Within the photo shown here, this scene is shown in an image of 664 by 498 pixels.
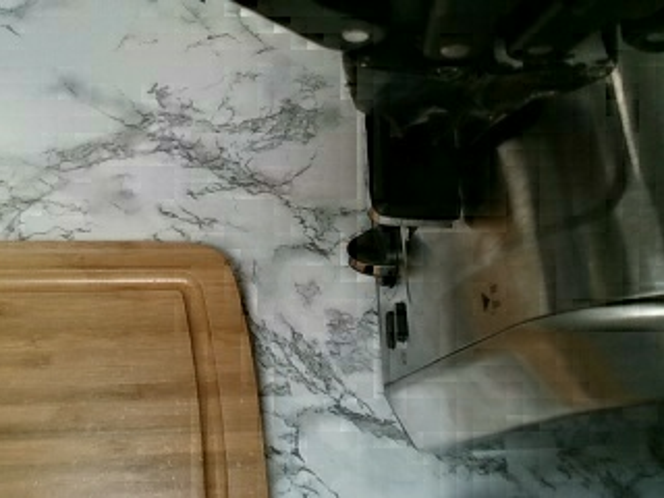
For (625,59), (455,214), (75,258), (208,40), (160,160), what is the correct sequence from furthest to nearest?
(208,40) > (160,160) > (75,258) > (455,214) > (625,59)

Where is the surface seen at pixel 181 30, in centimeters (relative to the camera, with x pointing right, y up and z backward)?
(-8.5, 12.4, -35.9)

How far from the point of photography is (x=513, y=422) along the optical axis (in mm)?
194

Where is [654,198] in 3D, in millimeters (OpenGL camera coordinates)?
(75, 12, -153)

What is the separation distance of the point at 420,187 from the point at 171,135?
0.191 metres

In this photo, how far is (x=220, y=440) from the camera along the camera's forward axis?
10.89 inches

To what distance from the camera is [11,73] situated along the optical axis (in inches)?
13.22

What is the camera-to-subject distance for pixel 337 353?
31.3 centimetres

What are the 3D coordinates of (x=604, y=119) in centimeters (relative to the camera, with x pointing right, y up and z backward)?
(6.6, 3.2, -15.8)

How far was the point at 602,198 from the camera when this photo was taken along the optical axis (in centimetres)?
15.7

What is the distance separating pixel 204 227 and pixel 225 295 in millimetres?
45

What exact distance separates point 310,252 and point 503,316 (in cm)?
16.5

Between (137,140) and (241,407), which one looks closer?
(241,407)

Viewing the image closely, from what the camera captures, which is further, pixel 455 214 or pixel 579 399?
pixel 455 214

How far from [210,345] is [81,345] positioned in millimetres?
56

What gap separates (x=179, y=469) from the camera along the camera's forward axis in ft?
0.885

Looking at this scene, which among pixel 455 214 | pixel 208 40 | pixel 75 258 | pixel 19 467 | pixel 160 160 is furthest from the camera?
pixel 208 40

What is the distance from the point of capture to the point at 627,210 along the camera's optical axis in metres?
0.154

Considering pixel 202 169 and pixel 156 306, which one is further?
pixel 202 169

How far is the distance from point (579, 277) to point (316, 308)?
0.176 m

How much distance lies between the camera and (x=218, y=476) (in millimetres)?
272

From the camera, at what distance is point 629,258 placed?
0.500ft

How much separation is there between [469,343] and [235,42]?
0.793 feet
